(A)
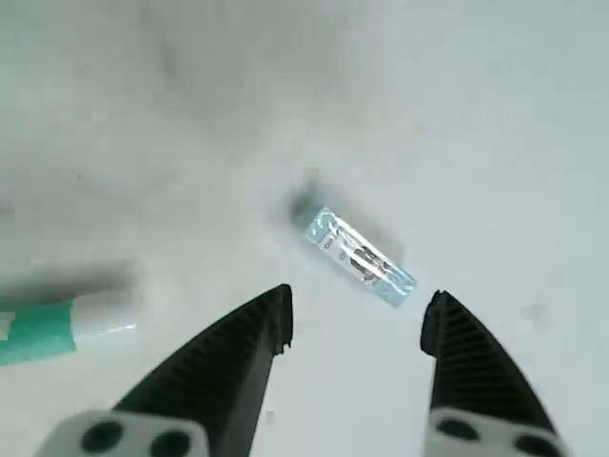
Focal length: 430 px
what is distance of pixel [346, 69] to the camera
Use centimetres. 18.3
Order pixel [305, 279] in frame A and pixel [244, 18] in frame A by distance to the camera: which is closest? pixel [244, 18] in frame A
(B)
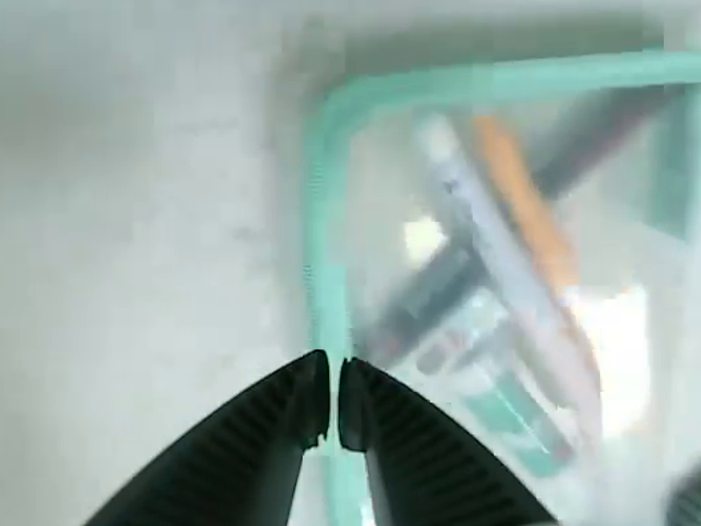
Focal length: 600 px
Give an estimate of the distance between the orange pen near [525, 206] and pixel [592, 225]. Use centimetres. 2.8
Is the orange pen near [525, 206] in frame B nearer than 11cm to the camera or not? no
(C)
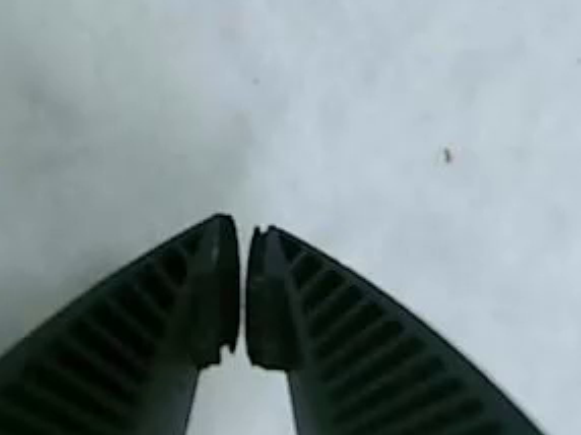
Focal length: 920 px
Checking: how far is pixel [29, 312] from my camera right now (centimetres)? 17.1
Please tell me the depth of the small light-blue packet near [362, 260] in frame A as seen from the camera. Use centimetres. 20.6
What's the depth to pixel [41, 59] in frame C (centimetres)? 16.9
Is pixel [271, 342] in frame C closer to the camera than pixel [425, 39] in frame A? yes
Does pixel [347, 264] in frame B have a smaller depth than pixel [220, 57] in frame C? no
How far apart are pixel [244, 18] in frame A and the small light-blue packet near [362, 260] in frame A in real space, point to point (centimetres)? 11.5
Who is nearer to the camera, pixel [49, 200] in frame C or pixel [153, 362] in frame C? pixel [153, 362] in frame C
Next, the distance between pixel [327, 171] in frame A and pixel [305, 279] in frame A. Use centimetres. 5.3
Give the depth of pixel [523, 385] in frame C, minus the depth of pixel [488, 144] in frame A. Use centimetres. -3.6
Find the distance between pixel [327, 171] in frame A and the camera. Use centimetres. 19.4
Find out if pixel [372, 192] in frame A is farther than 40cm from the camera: no
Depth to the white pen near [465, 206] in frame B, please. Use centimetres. 21.3
